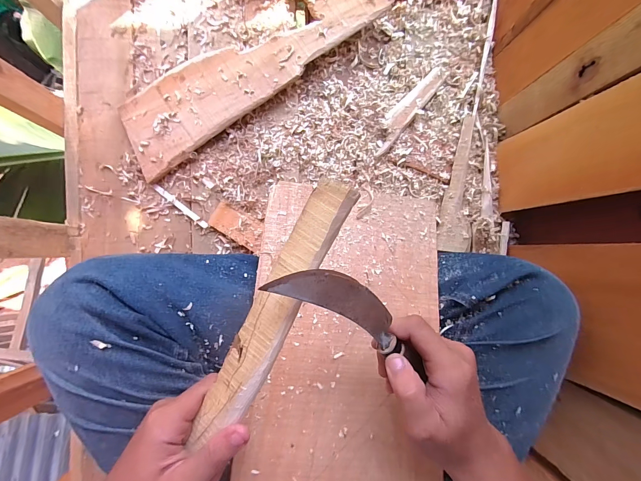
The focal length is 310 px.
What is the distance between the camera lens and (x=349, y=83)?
0.517 meters

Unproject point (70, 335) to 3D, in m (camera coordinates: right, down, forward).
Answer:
(-0.198, 0.075, 0.244)

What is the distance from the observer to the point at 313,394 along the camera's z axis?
0.297 metres

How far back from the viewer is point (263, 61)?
0.476 m

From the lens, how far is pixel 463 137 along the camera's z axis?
19.68 inches

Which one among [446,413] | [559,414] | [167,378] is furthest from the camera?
[559,414]

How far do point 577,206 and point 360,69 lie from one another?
1.289 feet

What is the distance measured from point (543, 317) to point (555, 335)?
1.9 centimetres

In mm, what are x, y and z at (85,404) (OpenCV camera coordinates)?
(-199, 138, 260)

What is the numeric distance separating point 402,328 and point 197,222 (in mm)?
384

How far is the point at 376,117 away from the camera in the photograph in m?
0.513

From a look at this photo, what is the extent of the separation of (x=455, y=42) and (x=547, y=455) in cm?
65.1

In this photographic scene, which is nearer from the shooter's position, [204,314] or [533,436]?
[204,314]

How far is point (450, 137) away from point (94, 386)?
55.8 centimetres

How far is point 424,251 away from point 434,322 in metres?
0.079

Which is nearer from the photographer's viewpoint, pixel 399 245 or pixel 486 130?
pixel 399 245

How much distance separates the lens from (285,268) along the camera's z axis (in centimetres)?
18.4

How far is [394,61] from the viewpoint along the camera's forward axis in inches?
20.51

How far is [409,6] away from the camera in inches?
20.38

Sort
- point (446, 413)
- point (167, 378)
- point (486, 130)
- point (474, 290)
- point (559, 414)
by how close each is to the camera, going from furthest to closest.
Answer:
point (486, 130)
point (559, 414)
point (474, 290)
point (167, 378)
point (446, 413)

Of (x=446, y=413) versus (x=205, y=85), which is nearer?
(x=446, y=413)

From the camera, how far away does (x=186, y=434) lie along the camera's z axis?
0.728 ft

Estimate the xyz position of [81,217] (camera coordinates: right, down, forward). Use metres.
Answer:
(-0.379, -0.037, 0.489)
